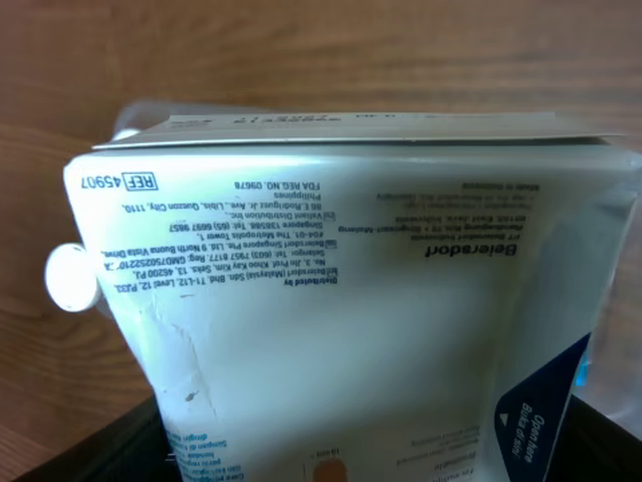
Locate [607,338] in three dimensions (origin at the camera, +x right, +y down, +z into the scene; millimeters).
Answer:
(186, 63, 265)

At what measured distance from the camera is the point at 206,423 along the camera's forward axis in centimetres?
7.7

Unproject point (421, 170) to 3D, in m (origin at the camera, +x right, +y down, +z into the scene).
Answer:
(0.014, -0.009, 0.058)

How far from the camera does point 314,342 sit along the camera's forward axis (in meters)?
0.07

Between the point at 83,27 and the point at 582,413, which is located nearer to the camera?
the point at 582,413

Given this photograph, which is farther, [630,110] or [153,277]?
[630,110]

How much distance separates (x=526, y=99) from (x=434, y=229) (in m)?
0.27

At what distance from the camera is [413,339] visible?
0.07 m

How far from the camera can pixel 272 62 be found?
1.150 ft

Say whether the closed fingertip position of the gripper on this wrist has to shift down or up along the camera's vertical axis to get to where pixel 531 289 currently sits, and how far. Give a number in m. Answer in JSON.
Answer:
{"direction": "up", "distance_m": 0.027}

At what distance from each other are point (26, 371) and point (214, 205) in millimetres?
468

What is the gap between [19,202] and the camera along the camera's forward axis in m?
0.44

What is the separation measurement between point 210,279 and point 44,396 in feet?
1.47

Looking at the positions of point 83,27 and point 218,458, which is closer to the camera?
point 218,458

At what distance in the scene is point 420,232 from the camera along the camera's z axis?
6.2 cm

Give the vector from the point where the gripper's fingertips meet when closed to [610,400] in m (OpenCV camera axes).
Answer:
(0.179, 0.069, 0.169)

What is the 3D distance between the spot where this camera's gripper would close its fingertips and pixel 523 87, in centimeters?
27.1

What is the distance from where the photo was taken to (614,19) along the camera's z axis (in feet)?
0.88

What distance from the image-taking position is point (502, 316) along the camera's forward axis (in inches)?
2.75

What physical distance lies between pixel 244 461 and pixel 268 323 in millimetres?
30

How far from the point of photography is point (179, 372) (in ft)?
0.24

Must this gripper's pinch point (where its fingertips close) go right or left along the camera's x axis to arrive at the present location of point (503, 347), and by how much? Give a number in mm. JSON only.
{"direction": "right", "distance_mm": 23}

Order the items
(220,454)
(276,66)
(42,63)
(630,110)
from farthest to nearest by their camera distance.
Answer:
(42,63) > (276,66) > (630,110) > (220,454)

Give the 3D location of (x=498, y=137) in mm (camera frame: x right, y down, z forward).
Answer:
(25, -15, 59)

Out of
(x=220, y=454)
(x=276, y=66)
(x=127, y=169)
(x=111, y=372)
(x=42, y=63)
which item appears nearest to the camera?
(x=127, y=169)

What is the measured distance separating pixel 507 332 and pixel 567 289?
0.040 ft

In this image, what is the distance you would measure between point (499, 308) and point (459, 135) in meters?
0.03
